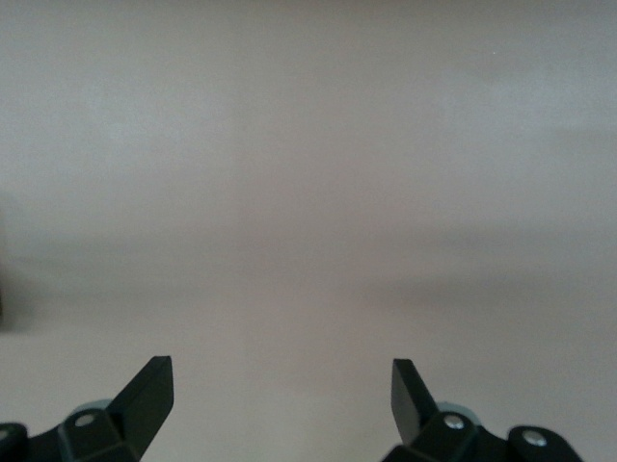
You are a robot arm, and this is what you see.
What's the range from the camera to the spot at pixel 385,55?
49.9 centimeters
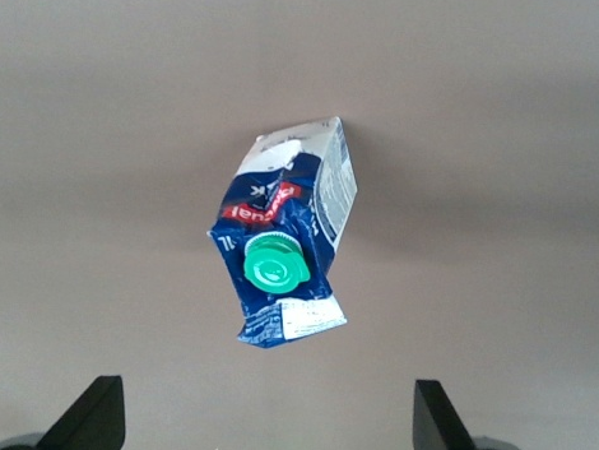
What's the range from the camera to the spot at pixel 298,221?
26.1 centimeters
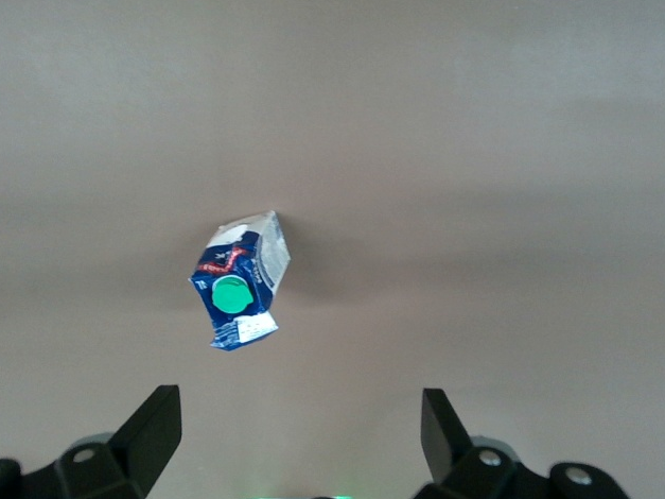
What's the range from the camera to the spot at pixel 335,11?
46.4 centimeters
